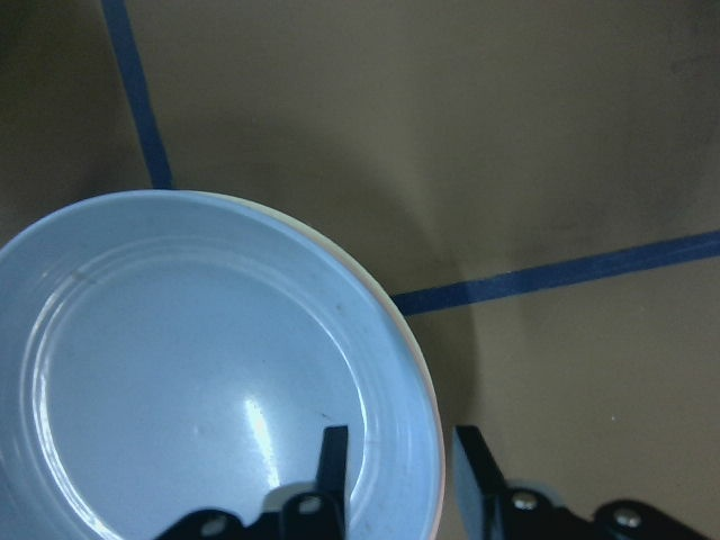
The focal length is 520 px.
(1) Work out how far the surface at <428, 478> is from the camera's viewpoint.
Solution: 19.7 centimeters
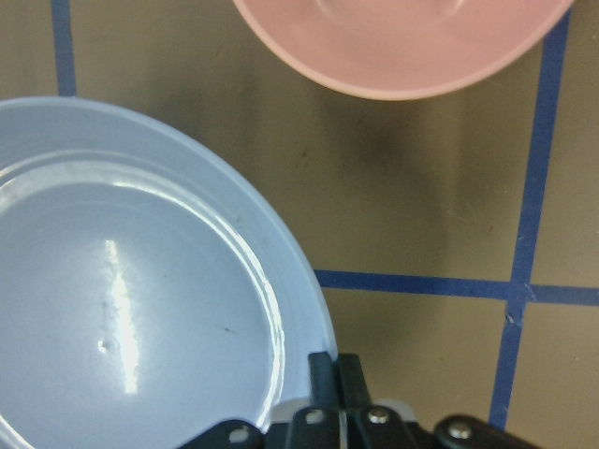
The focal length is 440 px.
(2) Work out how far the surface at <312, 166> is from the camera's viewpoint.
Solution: 23.8 centimeters
